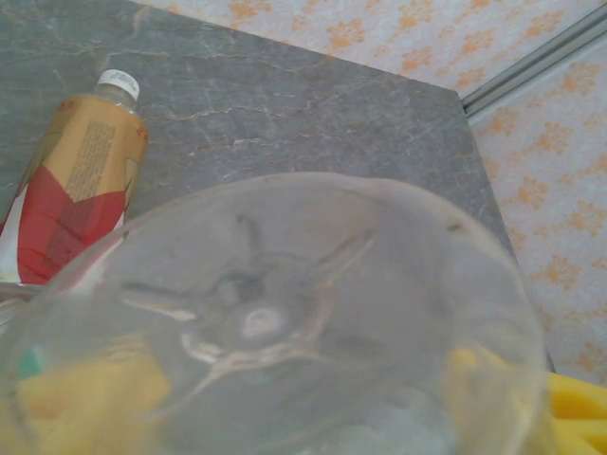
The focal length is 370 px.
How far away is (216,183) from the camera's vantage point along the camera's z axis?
1.182 feet

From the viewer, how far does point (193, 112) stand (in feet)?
1.219

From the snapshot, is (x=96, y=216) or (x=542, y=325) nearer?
(x=96, y=216)

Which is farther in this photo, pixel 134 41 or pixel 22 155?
pixel 134 41

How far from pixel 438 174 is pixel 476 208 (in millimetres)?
90

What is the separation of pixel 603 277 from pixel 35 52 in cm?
75.7

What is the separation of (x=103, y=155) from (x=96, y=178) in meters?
0.018

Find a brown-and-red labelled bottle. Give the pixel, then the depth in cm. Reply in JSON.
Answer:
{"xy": [76, 175], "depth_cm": 23.5}

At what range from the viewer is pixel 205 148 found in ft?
1.202

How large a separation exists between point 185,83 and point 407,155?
0.319 meters

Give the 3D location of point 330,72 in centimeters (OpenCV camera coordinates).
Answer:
(4.3, -21.3, 50.7)

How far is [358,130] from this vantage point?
1.636 feet

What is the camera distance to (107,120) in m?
0.257

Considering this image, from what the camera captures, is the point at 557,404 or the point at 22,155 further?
the point at 22,155

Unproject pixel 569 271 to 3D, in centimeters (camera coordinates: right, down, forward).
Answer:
(43.6, 7.0, 59.5)

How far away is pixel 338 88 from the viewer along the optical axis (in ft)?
1.656

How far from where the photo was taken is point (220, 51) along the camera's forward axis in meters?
0.415

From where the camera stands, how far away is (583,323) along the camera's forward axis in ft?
1.899
